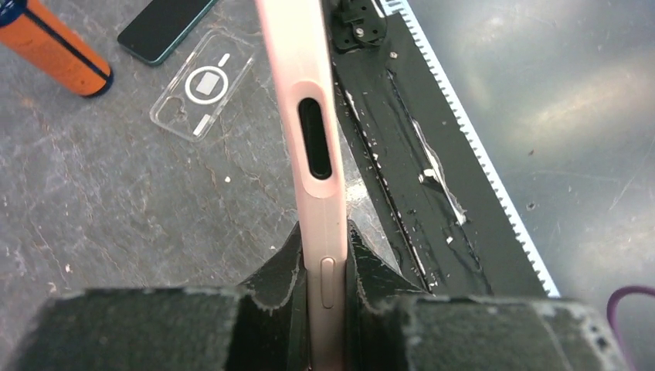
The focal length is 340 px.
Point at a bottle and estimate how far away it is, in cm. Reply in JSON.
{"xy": [35, 34], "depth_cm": 33.0}
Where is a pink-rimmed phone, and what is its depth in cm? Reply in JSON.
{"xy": [290, 17], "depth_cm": 6.4}
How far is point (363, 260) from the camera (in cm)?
9.8
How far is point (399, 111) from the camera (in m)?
0.415
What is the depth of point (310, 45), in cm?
6.6
